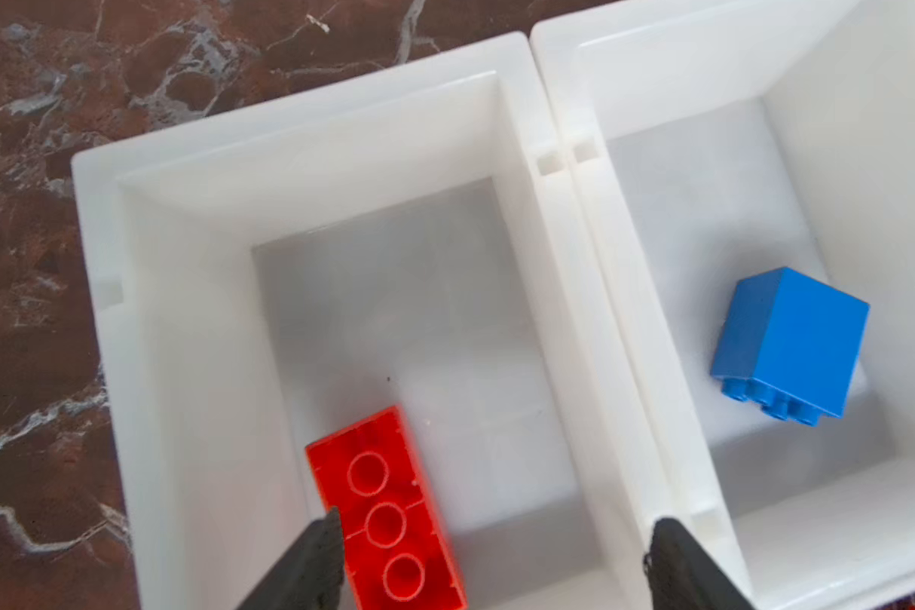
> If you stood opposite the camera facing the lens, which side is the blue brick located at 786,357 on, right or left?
Left.
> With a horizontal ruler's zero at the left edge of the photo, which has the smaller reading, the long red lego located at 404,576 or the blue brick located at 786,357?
The long red lego.
